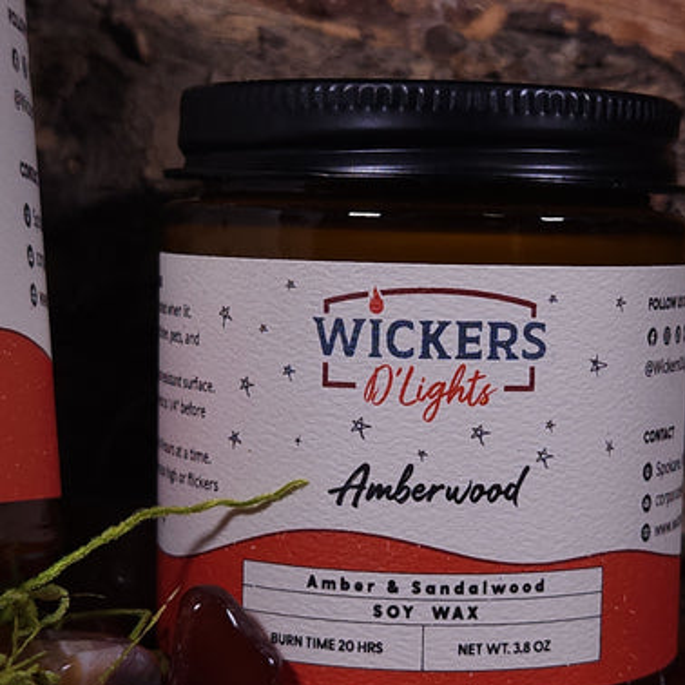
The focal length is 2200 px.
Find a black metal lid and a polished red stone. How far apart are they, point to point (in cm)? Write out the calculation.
Black metal lid: at (430, 131), depth ≈ 24.8 cm
Polished red stone: at (216, 669), depth ≈ 24.9 cm
Difference across the image ≈ 6.5 cm
Depth difference = 24.9 - 24.8 = 0.1 cm
Distance = sqrt(difference across the image^2 + depth difference^2) = sqrt(6.5^2 + 0.1^2) = 6.5 cm
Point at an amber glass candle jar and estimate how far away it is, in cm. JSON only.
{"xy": [430, 390], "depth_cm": 25.4}
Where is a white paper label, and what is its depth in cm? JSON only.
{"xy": [428, 401], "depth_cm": 25.4}
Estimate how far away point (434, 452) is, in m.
0.255
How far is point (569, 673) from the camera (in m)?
0.264
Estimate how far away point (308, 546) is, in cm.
25.9
